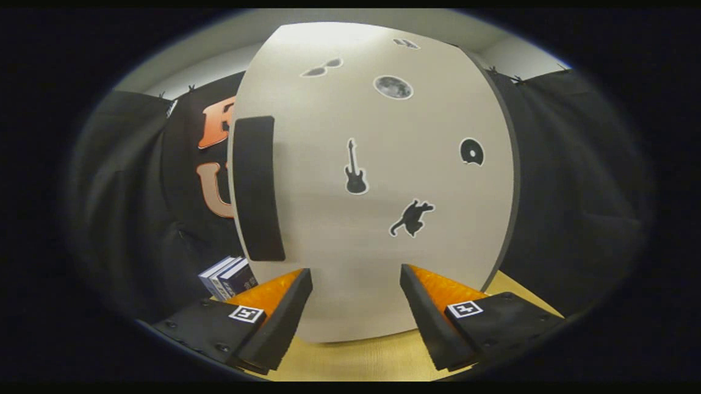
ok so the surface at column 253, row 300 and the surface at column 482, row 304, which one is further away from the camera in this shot The surface at column 253, row 300.
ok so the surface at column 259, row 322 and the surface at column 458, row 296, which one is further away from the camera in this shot The surface at column 458, row 296.
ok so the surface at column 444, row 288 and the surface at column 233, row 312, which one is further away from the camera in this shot The surface at column 444, row 288.
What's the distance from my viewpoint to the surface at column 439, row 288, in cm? 9.7 centimeters.
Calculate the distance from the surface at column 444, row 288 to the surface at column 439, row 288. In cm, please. 0.3 centimeters.
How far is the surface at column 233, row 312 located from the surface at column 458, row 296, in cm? 11.3 centimeters.
